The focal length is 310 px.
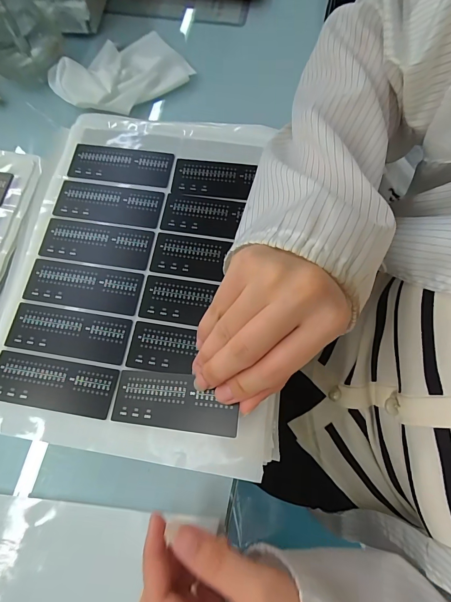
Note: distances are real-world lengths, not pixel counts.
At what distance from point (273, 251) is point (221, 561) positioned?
0.594 ft

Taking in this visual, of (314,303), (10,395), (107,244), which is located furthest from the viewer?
(107,244)

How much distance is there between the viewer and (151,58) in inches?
14.36

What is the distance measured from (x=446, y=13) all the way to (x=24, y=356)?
1.231ft

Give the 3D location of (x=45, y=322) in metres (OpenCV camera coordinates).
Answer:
(-0.142, 0.017, 0.248)

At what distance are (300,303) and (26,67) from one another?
437 mm

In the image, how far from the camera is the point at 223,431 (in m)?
0.194

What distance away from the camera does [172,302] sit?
0.251 metres

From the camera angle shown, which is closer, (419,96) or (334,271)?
(334,271)

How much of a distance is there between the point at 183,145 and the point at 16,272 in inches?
7.28

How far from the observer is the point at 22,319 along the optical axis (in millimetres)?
249

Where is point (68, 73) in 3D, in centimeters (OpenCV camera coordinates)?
(-16.9, -24.4, 33.7)

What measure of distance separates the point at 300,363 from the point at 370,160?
0.558ft

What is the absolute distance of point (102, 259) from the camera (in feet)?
0.864

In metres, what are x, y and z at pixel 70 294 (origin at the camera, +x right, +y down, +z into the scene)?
(-0.126, -0.006, 0.256)

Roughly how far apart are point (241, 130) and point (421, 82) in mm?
143

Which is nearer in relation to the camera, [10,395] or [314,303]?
[314,303]

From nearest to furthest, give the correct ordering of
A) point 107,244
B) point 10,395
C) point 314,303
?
1. point 314,303
2. point 10,395
3. point 107,244

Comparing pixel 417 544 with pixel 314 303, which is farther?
pixel 417 544

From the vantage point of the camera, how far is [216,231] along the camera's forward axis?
0.874 ft

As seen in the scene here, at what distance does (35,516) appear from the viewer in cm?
23.6

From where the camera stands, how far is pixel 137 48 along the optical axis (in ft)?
1.210

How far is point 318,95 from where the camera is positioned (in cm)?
24.8
